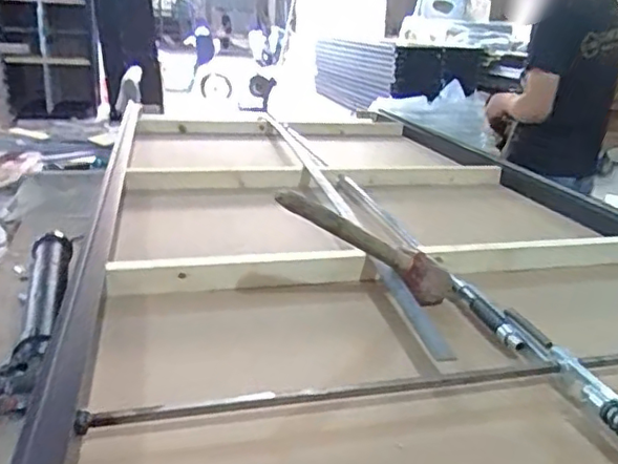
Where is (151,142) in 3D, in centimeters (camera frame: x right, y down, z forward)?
(-51.5, -29.5, 219.4)

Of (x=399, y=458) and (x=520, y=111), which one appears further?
(x=520, y=111)

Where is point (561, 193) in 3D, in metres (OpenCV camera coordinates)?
(0.573, -0.087, 1.418)

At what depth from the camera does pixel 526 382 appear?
0.70 metres

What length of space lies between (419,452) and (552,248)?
0.57 meters

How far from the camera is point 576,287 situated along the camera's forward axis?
98.2cm

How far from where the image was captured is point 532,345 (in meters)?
0.75

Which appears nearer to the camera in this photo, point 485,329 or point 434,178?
point 485,329

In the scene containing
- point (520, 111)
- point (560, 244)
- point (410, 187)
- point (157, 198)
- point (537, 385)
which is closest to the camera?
point (537, 385)

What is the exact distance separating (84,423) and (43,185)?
1.20 meters

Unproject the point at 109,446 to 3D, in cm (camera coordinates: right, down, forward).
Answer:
(-18.1, 19.6, 60.5)

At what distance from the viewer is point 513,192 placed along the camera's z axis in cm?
154.3

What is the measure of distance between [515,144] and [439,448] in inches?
81.18

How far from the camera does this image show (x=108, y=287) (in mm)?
933

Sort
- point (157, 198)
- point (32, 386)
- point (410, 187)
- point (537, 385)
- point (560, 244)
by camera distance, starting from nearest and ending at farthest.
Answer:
point (537, 385)
point (32, 386)
point (560, 244)
point (157, 198)
point (410, 187)

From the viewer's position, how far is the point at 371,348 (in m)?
0.82

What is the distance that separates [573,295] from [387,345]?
34.3 cm

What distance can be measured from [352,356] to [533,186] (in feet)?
2.89

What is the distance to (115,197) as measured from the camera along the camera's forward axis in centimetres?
133.0

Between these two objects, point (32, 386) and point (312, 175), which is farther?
point (312, 175)

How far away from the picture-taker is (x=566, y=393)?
678 millimetres

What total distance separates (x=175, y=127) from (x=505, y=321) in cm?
168.1

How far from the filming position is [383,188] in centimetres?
157.9
